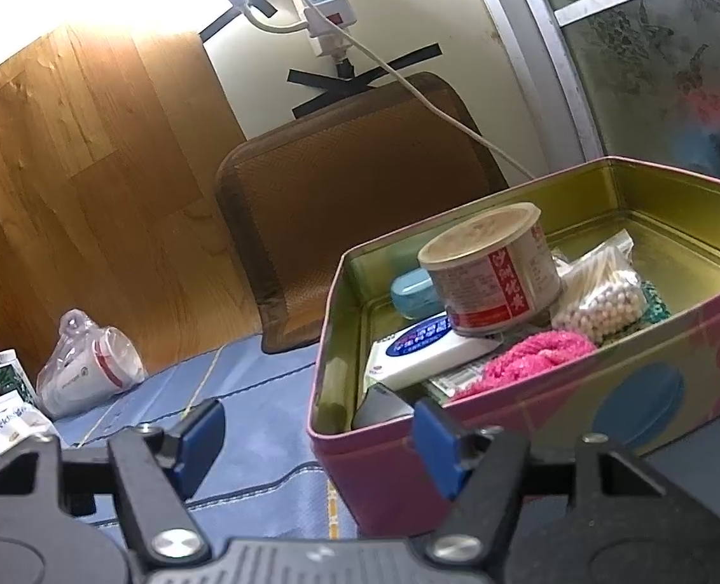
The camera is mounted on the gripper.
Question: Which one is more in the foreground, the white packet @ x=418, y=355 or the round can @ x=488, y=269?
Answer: The round can.

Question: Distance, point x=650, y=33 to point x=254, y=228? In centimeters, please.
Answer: 58.2 cm.

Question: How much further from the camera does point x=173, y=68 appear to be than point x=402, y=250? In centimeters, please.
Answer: 10.4 cm.

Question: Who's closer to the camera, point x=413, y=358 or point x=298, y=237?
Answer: Point x=413, y=358.

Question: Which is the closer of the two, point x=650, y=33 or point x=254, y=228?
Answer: Point x=650, y=33.

